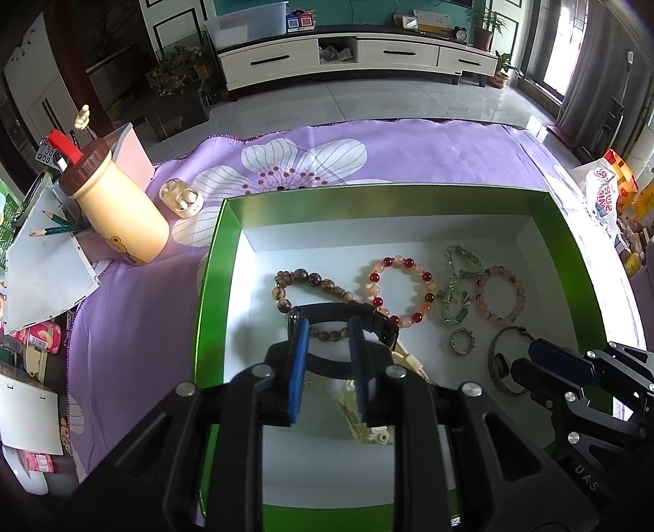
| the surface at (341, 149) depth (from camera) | 0.291 metres |
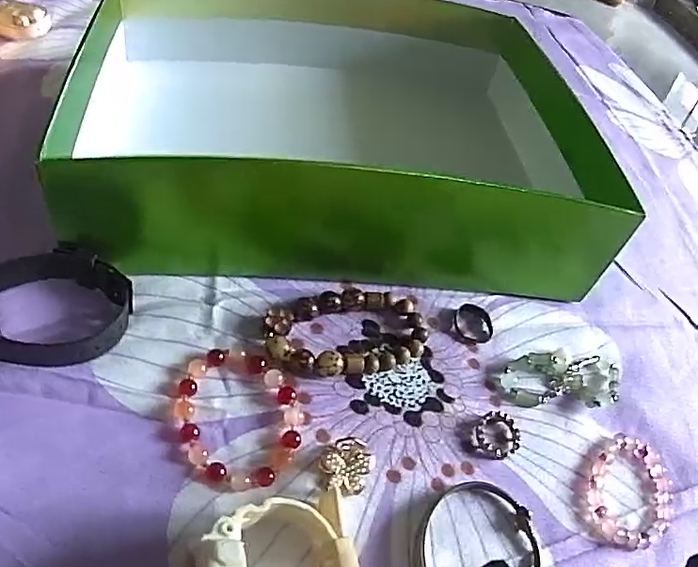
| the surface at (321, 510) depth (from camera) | 0.209 metres |
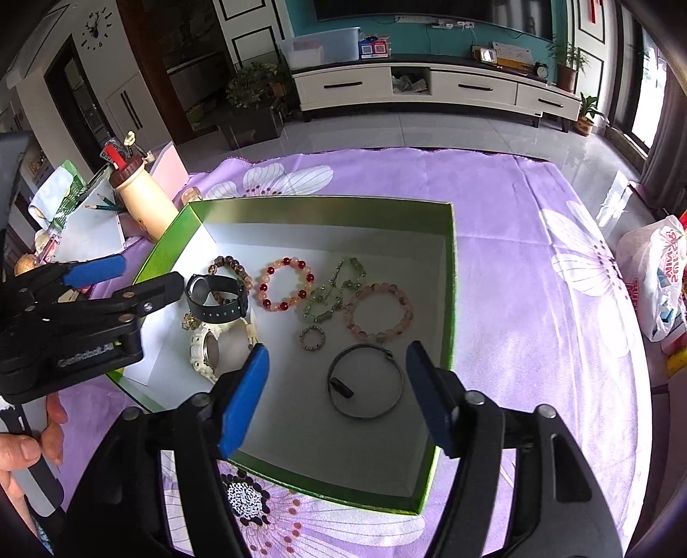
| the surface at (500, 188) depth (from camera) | 0.295 metres |
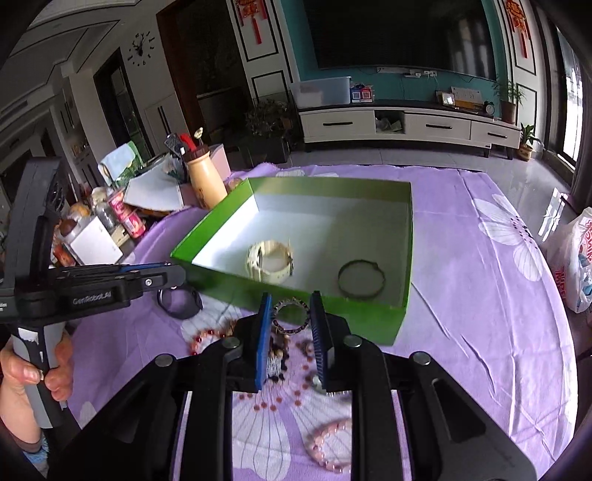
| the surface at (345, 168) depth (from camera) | 0.516 metres |
